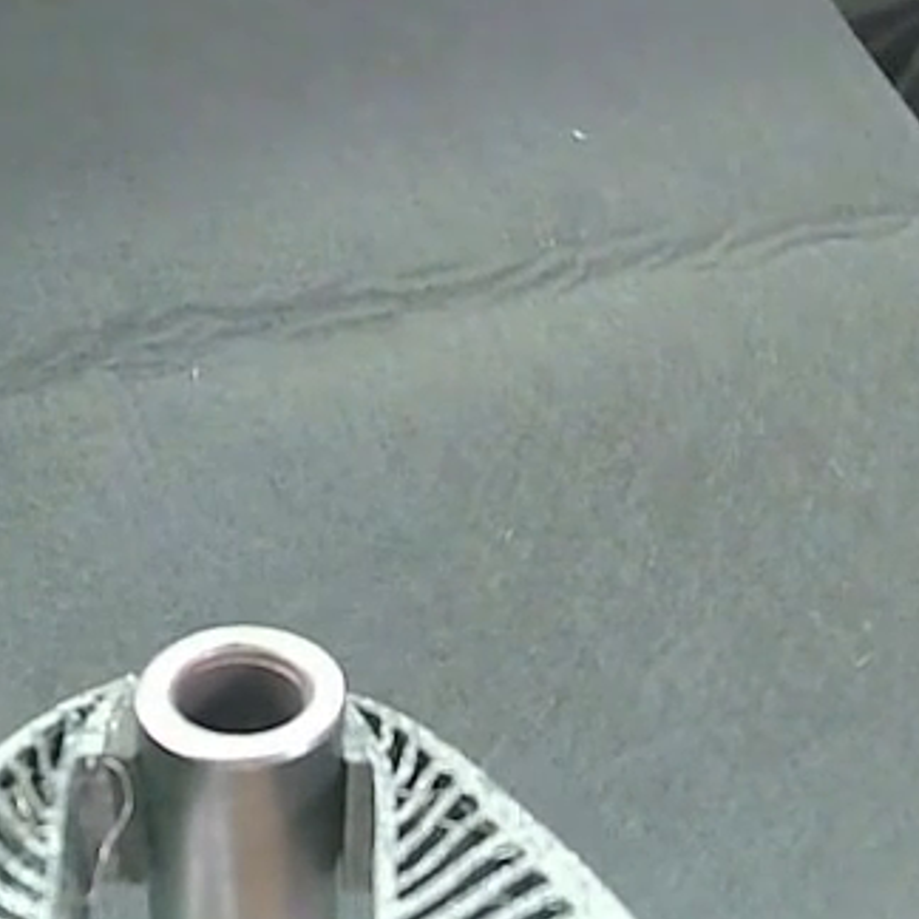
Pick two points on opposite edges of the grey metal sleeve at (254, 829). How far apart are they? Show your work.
Actual size ~ 1.9 cm
Endpoints: (146, 829), (341, 829)
Size in pixels = 341 - 146 = 195 px
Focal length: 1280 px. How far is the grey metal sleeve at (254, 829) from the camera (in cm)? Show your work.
Depth = focal length * actual size / size in pixels = 1280 * 1.9 / 195 = 12.5 cm
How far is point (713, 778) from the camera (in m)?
0.34
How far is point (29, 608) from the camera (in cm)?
30.3
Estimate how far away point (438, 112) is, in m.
0.43
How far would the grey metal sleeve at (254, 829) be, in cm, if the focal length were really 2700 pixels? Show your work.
Depth = focal length * actual size / size in pixels = 2700 * 1.9 / 195 = 26.3 cm
